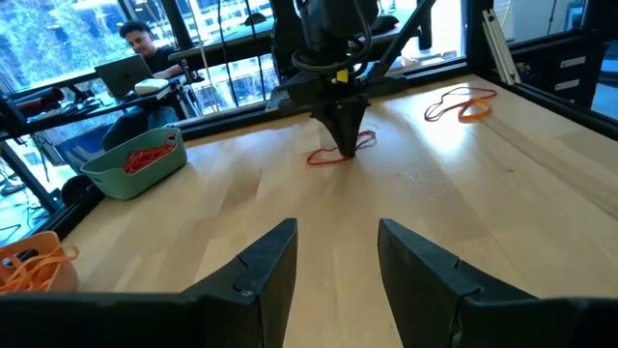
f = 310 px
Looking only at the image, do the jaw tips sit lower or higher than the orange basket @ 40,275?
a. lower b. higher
b.
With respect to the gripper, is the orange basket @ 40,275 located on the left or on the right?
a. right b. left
b.
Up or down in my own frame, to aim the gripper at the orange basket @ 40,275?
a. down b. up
a.
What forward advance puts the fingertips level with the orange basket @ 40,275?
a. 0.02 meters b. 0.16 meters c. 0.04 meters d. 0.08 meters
b.
